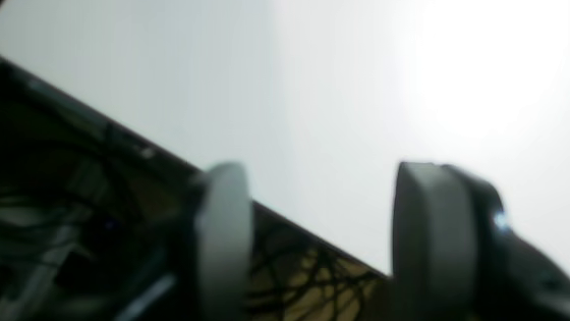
Give the depth of the spot at (252, 160) relative to the camera. Answer in a sentence.
Answer: I'd say 25.6 centimeters.
Where along the depth axis is the spot at (433, 136), counting from the camera? Answer in a sentence.
Answer: The depth is 25.3 centimeters.
Determine whether the spot at (381, 301) is positioned at a distance of less than 50 centimeters from the camera. True or false?
Answer: False
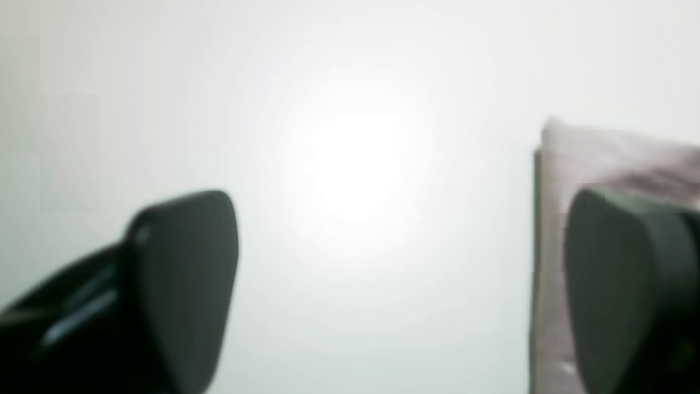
Give the depth of the t-shirt at pixel (639, 157) relative to the camera. Answer in a sentence.
Answer: I'd say 26.6 centimeters.
Where along the depth axis is the spot at (628, 105), counting from the camera? Answer in a sentence.
Answer: The depth is 29.6 centimeters.
Determine whether the spot at (61, 141) is positioned at a distance of less than 40 centimeters from the camera. True or false?
Answer: True
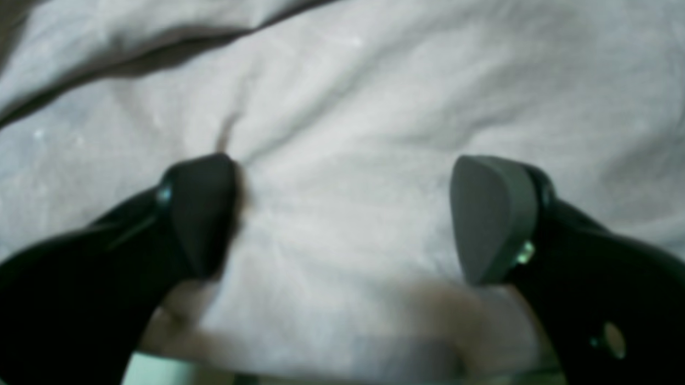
Give the depth of the cloth at pixel (372, 102) relative to the camera. Answer in a sentence.
Answer: I'd say 9.5 centimeters.
Where along the depth axis is the spot at (67, 145), counting from the camera? Answer in a sentence.
Answer: The depth is 9.9 centimeters.
Determine whether the spot at (61, 117) is positioned at a distance of less than 5 centimeters from the camera. True or false?
Answer: False
